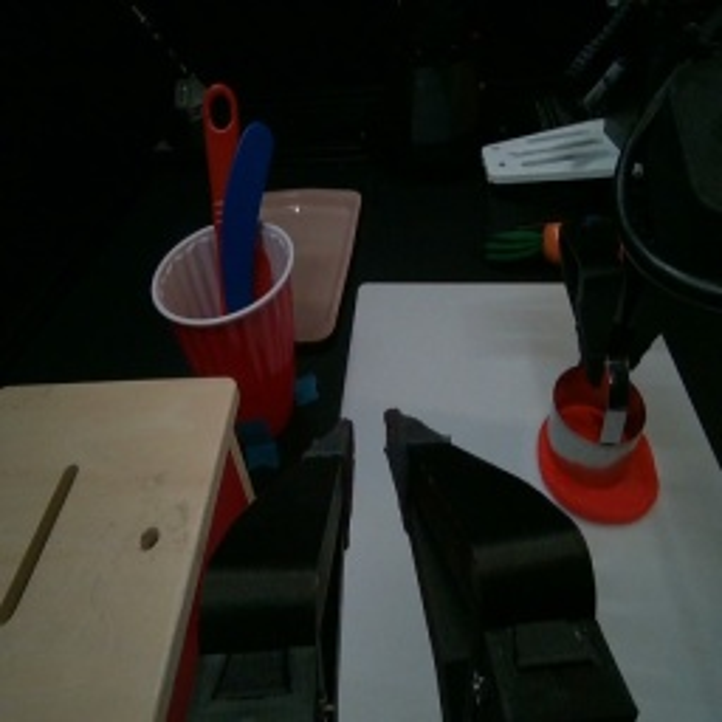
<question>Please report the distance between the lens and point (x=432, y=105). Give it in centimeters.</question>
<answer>54.7 centimeters</answer>
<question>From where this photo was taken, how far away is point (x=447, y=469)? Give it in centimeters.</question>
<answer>10.1 centimeters</answer>
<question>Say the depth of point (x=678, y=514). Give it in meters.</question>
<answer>0.269 meters</answer>
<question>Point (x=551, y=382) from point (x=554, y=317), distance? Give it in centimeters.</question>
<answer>6.1 centimeters</answer>
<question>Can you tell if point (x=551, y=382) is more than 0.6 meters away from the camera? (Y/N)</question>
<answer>N</answer>
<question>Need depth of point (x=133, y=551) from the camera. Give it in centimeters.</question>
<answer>18.4 centimeters</answer>
